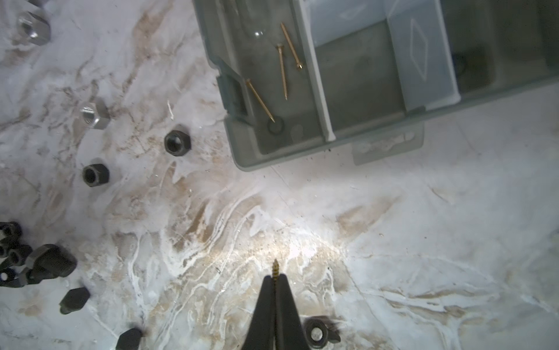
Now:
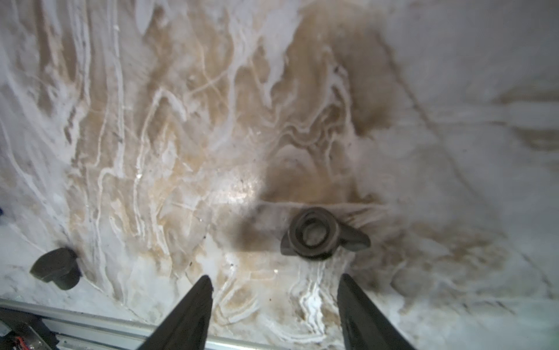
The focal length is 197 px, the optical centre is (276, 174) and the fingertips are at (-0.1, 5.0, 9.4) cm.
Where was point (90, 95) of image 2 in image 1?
[211, 249]
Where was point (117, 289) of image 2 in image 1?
out of view
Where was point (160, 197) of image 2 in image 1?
[232, 303]
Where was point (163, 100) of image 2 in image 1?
[251, 261]
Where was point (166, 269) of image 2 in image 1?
[218, 349]
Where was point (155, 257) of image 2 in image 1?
[212, 340]
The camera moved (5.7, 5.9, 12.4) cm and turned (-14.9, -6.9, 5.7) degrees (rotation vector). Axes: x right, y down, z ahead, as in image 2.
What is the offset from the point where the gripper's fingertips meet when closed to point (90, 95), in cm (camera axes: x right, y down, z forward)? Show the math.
In image 1: (211, 249)
Lens distortion: small
Without the rotation = (211, 249) rotated by (14.9, 6.9, -5.7) degrees = (244, 198)
Disparity in x = 244 - 90 = 154 px
Pixels from centre = 244 - 276 = -32 px
Depth = (focal length * move right - pixels from centre * move ahead) / disparity = (197 * 5.7 - (-32) * 12.4) / 154 = (1122.9 - (-396.8)) / 154 = 1519.7 / 154 = 9.9 cm
Right of the camera ≈ -9.3 cm
Down from the camera ≈ -3.7 cm
Offset = (right, down, depth) - fingertips = (-9.3, -3.7, 9.9) - (-0.1, 5.0, 9.4) = (-9.2, -8.7, 0.5) cm
Between the fingers? no
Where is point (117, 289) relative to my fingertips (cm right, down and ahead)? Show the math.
In image 1: out of view, so can't triangulate
Depth by eye ≈ 17.0 cm
Right of the camera ≈ -13.7 cm
Down from the camera ≈ 9.3 cm
Offset = (right, down, depth) - fingertips = (-13.7, 9.3, 17.0) - (-0.1, 5.0, 9.4) = (-13.6, 4.3, 7.6) cm
Between the fingers? no
